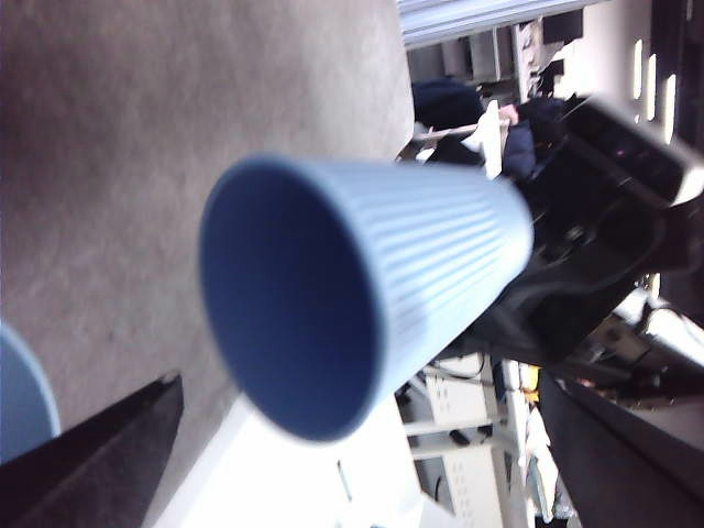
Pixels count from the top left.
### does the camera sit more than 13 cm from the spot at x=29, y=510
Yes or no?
No

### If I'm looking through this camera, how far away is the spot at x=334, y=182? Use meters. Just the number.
0.107

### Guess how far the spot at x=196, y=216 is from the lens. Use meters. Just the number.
0.324

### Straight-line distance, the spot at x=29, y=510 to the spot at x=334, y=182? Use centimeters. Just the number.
7.7

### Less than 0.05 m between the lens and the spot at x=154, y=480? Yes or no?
No

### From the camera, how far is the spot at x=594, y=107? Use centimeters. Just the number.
23.9

